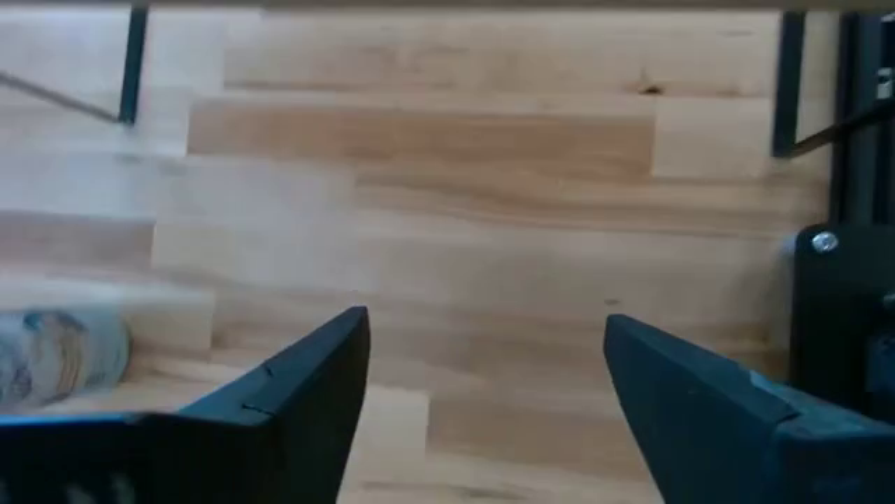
To center the slim can at [56, 356] on the tool axis, the gripper moves 9.0 inches left and 3.3 inches down.
The slim can at [56, 356] lies ahead of the gripper tips, along the gripper axis, by 4.4 inches.
